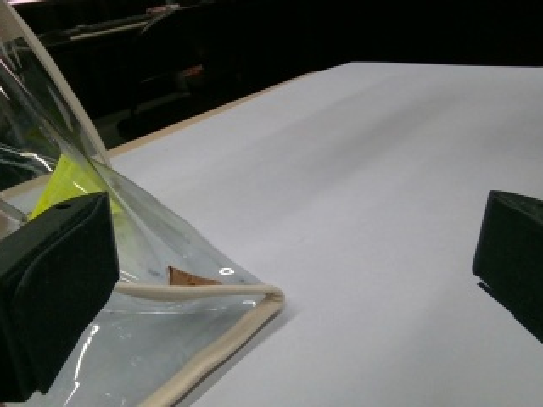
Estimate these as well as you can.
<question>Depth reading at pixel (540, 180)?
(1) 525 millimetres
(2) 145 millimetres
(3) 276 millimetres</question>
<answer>(3) 276 millimetres</answer>
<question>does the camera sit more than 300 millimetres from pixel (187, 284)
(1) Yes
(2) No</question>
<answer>(2) No</answer>
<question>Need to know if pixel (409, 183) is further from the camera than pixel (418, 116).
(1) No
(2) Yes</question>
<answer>(1) No</answer>
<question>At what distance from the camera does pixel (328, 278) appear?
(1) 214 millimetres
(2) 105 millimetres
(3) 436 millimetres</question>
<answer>(1) 214 millimetres</answer>
